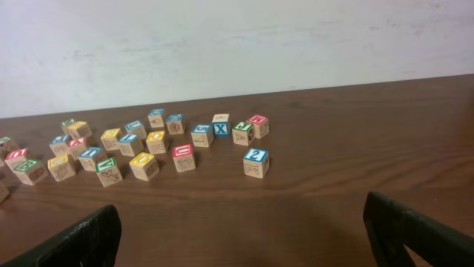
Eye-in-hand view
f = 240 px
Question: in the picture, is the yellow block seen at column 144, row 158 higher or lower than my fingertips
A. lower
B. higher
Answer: B

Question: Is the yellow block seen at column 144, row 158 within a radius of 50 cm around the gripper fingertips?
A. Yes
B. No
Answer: A

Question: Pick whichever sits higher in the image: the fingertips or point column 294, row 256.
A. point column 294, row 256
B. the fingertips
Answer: B

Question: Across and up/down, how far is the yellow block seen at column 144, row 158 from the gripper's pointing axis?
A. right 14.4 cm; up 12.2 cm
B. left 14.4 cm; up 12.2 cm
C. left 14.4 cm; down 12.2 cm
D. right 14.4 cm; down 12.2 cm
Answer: C

